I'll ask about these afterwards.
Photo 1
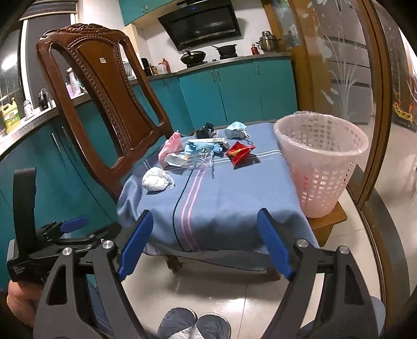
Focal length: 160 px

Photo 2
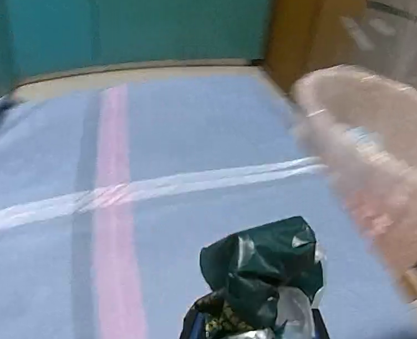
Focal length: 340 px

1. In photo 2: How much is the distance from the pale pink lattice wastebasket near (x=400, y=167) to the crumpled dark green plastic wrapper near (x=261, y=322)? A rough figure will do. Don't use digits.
two hundred thirty-seven millimetres
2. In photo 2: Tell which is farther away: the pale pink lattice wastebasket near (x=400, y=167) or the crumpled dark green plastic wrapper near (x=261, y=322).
the pale pink lattice wastebasket
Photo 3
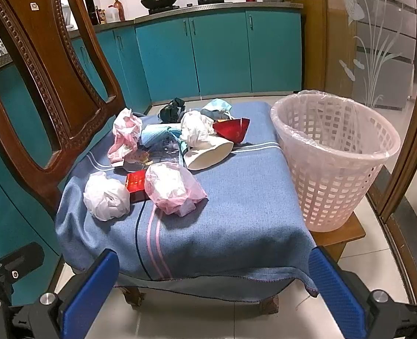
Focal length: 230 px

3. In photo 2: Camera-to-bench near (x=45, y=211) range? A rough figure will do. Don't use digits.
two hundred eighty-one millimetres
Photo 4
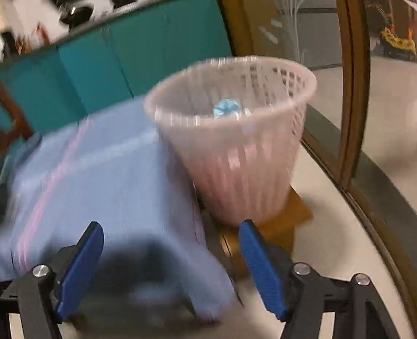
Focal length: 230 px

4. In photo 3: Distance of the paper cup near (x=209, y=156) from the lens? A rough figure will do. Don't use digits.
three hundred ninety-eight millimetres
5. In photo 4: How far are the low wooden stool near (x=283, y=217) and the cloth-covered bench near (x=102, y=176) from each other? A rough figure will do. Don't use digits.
three hundred fifty millimetres
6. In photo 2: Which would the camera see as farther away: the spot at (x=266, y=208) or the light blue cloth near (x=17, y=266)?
the spot at (x=266, y=208)
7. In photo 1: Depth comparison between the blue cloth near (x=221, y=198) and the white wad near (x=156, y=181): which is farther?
the white wad
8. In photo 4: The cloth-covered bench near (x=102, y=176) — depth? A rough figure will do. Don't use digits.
three hundred three millimetres
